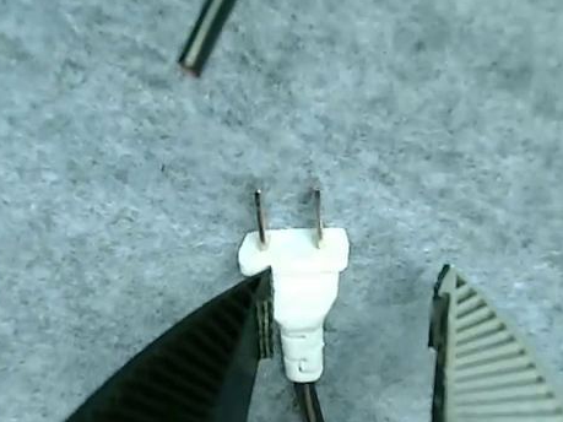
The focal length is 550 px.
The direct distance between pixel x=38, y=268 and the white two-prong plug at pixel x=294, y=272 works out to 2.6 inches.
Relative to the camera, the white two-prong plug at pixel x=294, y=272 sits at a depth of 5.3 inches.
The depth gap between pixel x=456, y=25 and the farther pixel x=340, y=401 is 1.7 inches.
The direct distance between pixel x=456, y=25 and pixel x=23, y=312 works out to 5.0 inches.
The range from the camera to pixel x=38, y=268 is 5.6 inches.
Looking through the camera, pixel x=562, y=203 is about 5.2 inches away.
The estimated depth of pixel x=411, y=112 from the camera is 4.8 inches.
